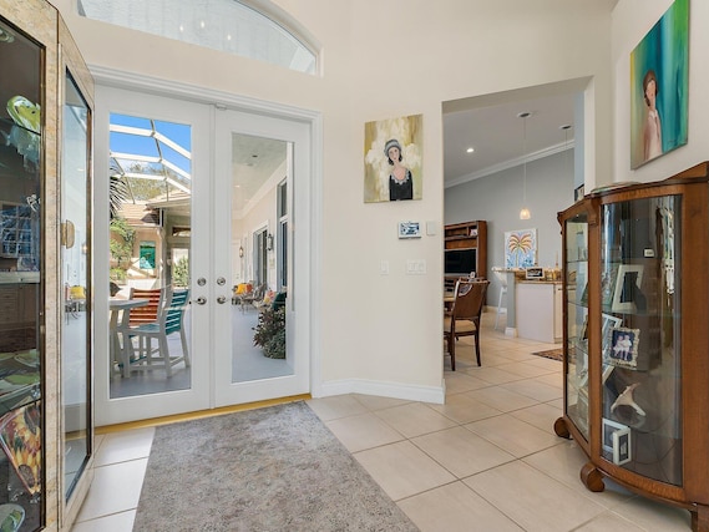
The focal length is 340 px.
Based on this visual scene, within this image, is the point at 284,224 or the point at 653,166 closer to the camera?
the point at 653,166

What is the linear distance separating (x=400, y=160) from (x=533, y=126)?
432 centimetres

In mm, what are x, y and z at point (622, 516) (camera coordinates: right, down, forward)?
(1235, 1159, 1633)

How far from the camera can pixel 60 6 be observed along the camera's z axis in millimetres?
1991

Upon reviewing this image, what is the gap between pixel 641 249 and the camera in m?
1.75

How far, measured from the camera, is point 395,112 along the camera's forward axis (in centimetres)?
301

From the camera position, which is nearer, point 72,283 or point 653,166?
point 72,283

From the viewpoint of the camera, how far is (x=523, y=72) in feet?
8.97

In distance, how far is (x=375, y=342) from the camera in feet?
10.1

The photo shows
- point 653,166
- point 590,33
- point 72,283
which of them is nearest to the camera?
point 72,283

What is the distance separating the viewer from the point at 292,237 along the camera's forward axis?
119 inches

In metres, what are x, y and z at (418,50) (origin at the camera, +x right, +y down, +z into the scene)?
(0.54, -1.85, 2.95)

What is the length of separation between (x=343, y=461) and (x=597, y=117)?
2.96m

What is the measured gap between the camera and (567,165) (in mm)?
7014

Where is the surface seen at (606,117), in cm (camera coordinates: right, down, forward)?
(183, -109, 258)

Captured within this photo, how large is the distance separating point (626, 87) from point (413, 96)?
1.47 m

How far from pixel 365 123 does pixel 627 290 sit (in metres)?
2.30

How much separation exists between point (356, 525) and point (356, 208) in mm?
2311

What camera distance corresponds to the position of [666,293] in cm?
167

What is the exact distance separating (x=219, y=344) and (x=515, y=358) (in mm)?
3684

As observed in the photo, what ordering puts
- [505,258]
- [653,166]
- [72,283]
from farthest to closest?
1. [505,258]
2. [653,166]
3. [72,283]

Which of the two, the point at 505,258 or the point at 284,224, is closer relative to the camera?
the point at 284,224

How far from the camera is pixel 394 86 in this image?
302 centimetres
